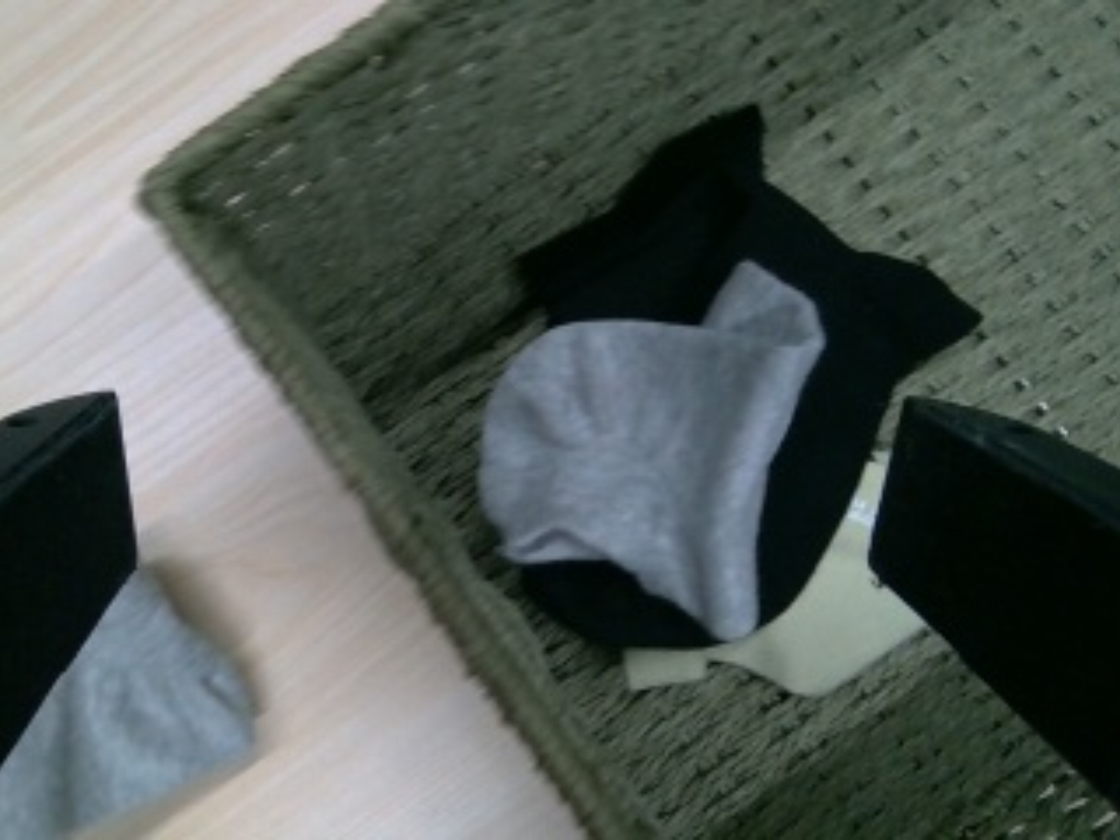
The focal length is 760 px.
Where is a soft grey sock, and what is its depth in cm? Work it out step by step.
Pixel: (638, 407)
Opposite edges: (493, 394), (769, 458)
Apparent span = sqrt((769 - 493)^2 + (458 - 394)^2) = 283 px
Actual span: about 7.8 cm
Distance from the camera = focal length * actual span / apparent span = 760 * 7.8 / 283 = 20.9 cm
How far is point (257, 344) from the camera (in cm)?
14.0
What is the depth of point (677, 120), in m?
0.258
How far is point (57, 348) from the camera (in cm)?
26.4
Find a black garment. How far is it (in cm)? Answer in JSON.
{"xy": [701, 218], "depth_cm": 23.4}
